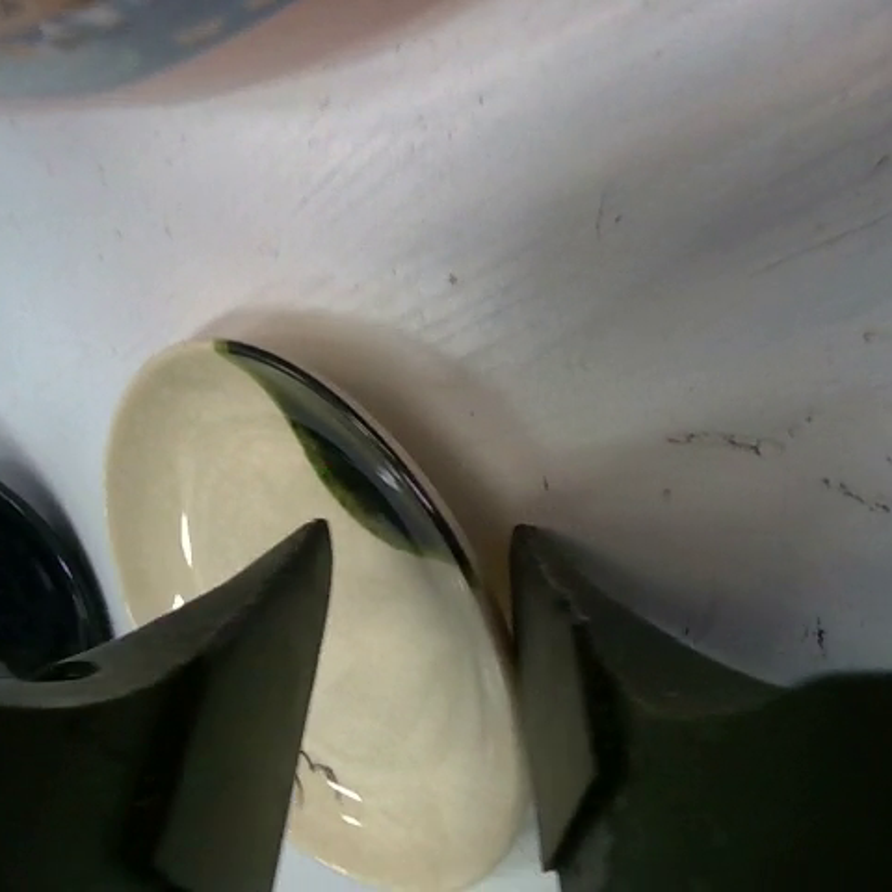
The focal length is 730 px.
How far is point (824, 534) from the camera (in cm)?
10.9
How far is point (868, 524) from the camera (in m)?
0.105
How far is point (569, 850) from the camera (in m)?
0.074
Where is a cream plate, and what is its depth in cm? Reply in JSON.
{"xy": [235, 450], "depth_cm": 18.3}
